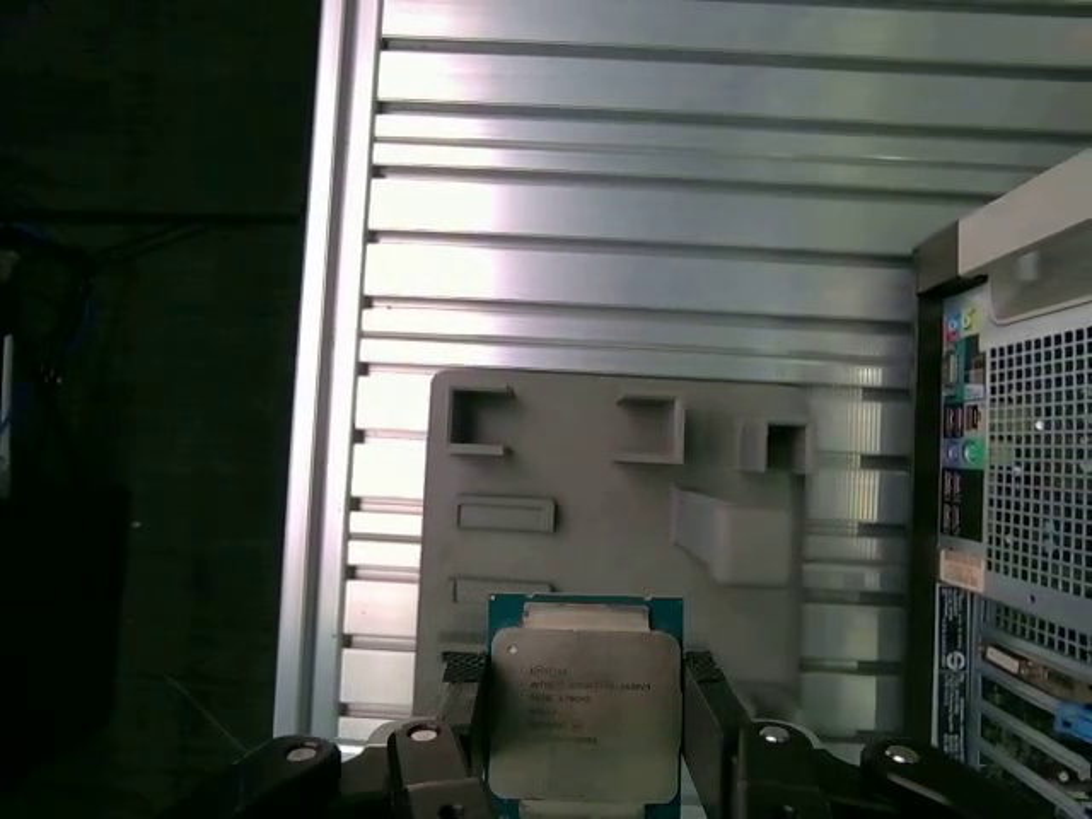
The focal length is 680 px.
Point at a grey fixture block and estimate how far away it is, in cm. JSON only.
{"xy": [744, 545], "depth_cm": 24.8}
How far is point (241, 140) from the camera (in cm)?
125.1
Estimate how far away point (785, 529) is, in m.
0.25
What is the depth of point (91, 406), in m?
1.24
